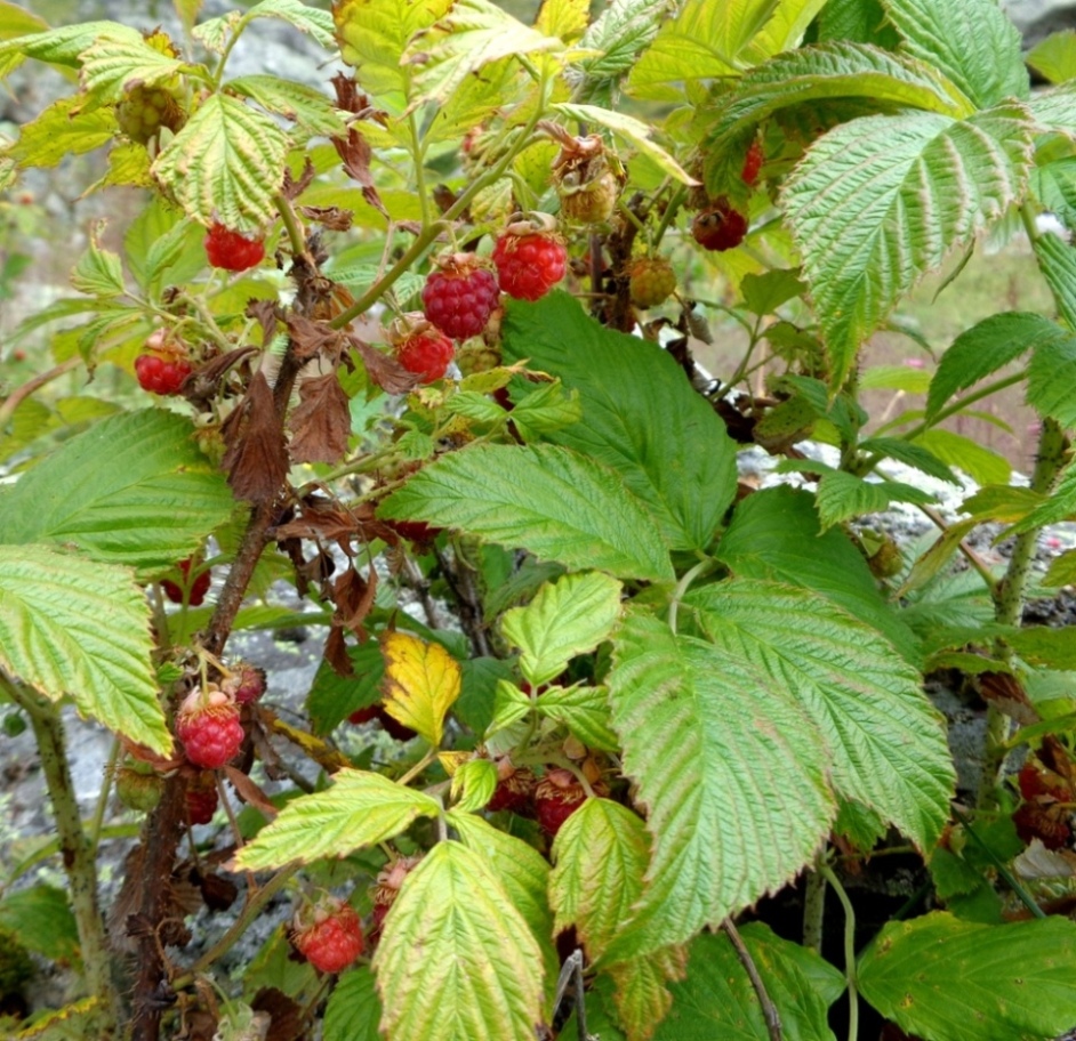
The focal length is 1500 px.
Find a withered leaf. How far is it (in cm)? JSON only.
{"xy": [255, 445], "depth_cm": 34.4}
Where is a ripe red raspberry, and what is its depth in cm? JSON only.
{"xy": [388, 892], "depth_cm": 32.4}
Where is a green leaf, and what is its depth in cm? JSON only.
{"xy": [709, 781], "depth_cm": 30.9}
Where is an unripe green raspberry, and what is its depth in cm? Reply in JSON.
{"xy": [147, 113], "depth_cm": 31.9}
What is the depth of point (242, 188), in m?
0.308
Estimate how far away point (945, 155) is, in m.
0.330
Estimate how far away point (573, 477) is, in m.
0.368
